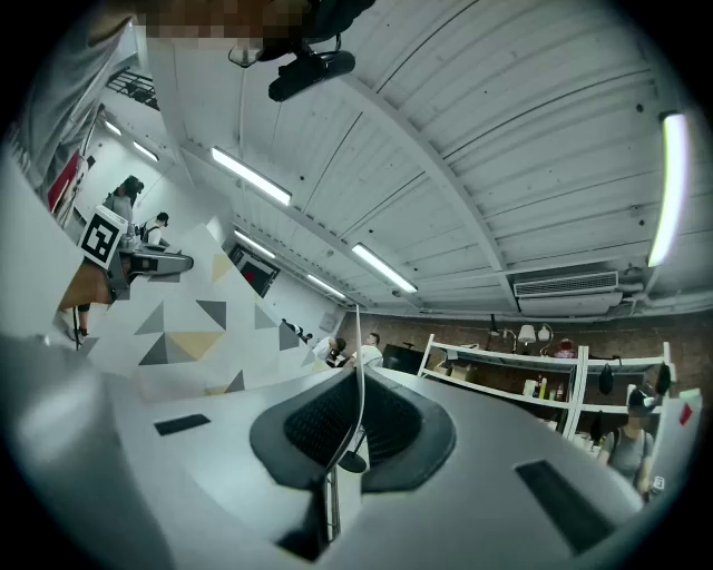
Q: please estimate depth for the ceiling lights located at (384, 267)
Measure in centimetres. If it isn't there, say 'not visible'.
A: Around 225 cm.
